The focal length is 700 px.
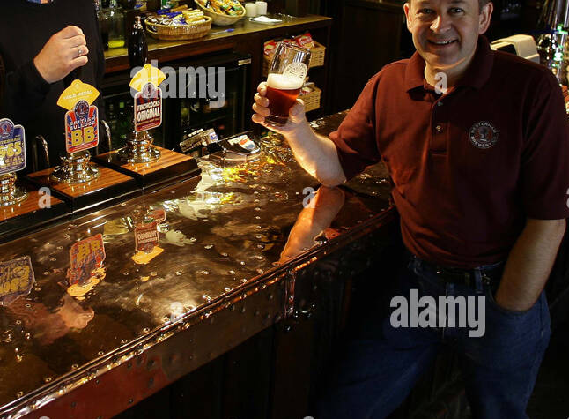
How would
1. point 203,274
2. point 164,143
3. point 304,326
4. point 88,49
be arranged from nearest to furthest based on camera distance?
point 203,274, point 304,326, point 88,49, point 164,143

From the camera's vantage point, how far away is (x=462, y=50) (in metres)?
2.06

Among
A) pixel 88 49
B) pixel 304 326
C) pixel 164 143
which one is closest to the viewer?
pixel 304 326

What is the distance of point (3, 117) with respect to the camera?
6.41 feet

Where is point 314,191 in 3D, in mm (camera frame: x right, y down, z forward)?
(98, -63, 2433)

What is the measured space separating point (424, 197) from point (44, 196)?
114 cm

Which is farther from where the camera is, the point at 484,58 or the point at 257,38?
the point at 257,38

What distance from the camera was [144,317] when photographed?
160 cm

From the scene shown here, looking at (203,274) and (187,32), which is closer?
(203,274)

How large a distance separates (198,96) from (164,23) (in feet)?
1.87

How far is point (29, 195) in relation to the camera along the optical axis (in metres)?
1.99

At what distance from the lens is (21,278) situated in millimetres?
1693

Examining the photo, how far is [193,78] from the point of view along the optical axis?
4.71 m

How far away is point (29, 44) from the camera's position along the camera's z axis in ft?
8.20

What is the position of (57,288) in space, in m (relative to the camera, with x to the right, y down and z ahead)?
(-0.55, 0.19, 1.67)

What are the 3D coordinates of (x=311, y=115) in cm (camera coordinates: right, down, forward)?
(23, -82, 619)

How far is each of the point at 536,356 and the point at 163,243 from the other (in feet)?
3.98

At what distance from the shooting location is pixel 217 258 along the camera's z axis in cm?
191

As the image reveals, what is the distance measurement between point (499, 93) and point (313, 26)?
148 inches

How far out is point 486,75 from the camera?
2.08 meters

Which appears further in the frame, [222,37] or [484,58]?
[222,37]

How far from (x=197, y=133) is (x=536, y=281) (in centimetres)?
128

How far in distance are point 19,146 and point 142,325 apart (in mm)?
691
